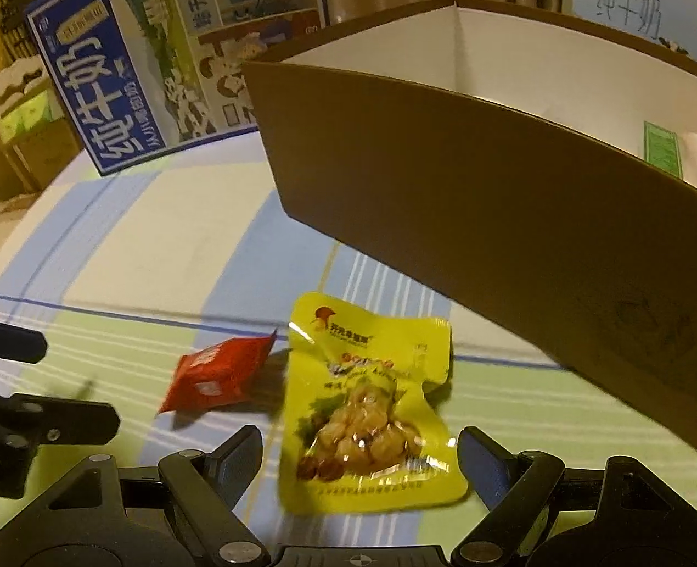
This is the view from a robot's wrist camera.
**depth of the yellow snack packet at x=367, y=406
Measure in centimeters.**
17.0 cm.

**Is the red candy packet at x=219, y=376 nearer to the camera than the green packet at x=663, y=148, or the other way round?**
The red candy packet.

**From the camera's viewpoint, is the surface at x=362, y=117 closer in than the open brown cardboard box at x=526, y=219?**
Nope.

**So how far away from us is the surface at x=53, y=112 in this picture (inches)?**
32.7 in.

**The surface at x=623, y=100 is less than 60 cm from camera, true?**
Yep.

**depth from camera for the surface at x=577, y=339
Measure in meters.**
0.168 m.

